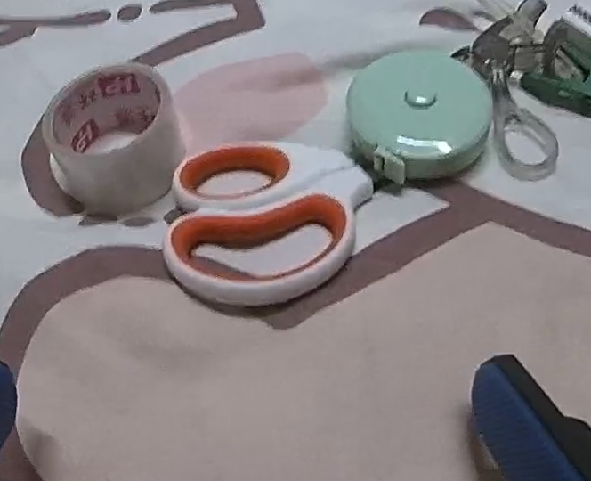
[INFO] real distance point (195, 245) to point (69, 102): 7cm
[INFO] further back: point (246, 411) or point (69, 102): Point (69, 102)
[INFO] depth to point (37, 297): 15cm
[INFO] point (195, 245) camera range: 16cm
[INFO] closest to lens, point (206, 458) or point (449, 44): Point (206, 458)
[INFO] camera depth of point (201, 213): 16cm
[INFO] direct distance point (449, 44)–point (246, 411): 16cm
